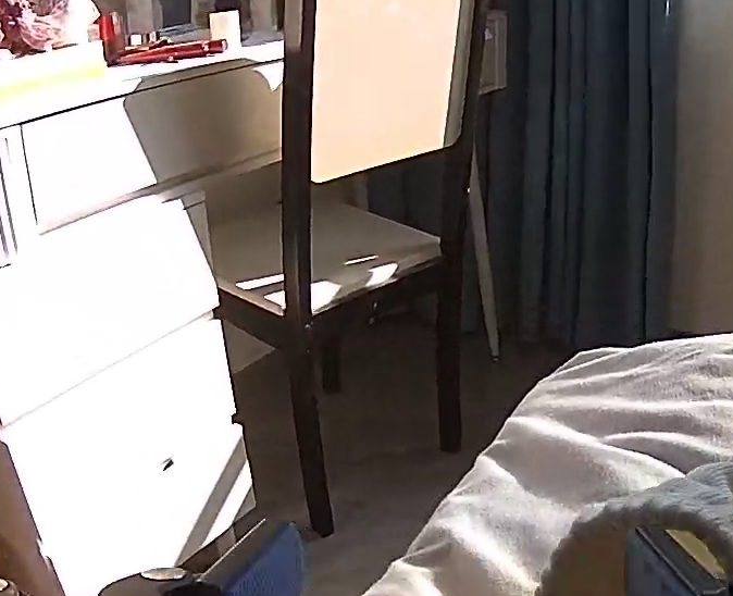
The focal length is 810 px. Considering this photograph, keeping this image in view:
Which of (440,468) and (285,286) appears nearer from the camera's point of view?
(285,286)

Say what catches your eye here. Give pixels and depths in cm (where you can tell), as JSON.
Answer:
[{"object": "chair", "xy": [371, 160], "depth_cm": 111.7}, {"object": "bed", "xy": [688, 443], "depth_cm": 35.5}, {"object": "waistband", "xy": [645, 520]}, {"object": "white dresser", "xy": [69, 289], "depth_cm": 86.1}]

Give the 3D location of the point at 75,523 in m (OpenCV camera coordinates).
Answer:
(-0.357, 0.266, 0.919)

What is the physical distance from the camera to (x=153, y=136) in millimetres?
929

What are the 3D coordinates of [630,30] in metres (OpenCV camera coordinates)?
(0.491, -0.517, 1.446)

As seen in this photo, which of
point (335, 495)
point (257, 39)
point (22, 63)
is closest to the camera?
point (22, 63)

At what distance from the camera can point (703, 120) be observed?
1.509 metres

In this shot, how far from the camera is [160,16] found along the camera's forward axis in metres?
1.211

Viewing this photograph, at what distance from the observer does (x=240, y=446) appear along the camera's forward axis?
3.733ft

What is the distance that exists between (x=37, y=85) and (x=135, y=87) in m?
0.120

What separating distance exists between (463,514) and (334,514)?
966mm

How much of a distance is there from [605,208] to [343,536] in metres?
0.838

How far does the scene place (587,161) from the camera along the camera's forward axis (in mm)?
1585

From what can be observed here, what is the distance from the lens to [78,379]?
894 mm

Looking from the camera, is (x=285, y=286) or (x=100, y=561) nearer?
(x=100, y=561)

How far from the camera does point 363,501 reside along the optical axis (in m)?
1.343

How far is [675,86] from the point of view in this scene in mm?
1483

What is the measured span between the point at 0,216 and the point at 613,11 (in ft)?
3.863
